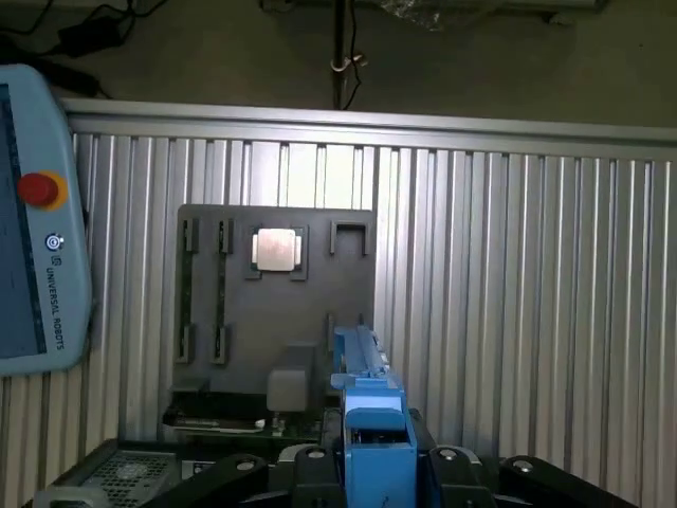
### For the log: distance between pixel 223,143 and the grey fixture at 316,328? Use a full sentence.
As the crow flies, pixel 223,143 to the grey fixture at 316,328 is 0.217 metres.

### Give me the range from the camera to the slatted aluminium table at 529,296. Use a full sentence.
The camera sees the slatted aluminium table at 529,296 at a depth of 0.444 metres.

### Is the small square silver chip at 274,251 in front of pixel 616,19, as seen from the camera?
Yes.

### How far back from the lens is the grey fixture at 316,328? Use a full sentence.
From where the picture was taken, the grey fixture at 316,328 is about 0.428 metres away.

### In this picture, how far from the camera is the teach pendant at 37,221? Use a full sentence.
The distance between the camera and the teach pendant at 37,221 comes out to 0.392 metres.

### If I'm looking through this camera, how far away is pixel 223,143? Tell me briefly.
The camera is separated from pixel 223,143 by 0.437 metres.

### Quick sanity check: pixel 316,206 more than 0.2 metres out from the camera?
Yes.

